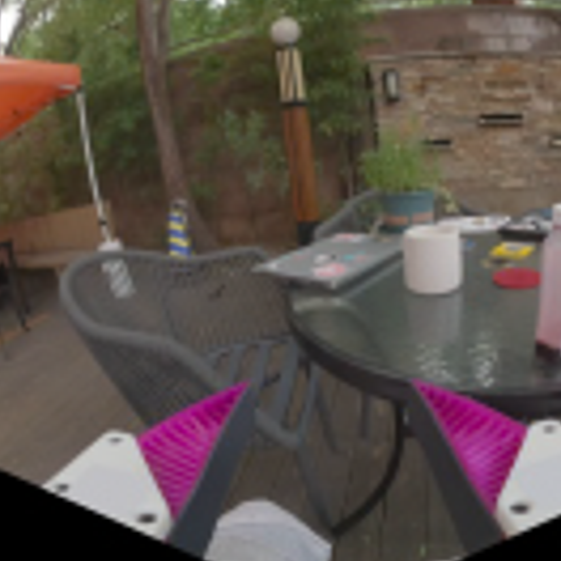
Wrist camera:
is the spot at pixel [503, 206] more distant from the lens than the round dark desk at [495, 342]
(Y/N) Y.
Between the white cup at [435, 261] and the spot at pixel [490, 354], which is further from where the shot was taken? The white cup at [435, 261].
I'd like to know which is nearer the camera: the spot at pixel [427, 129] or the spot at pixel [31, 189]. The spot at pixel [427, 129].
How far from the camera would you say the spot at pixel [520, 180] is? ~3.05m.
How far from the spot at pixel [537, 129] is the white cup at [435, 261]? ~3.54m.
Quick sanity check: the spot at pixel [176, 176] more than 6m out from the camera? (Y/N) N.
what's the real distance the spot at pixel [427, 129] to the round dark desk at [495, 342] ~3.36m.
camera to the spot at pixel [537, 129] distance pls ~2.81m.
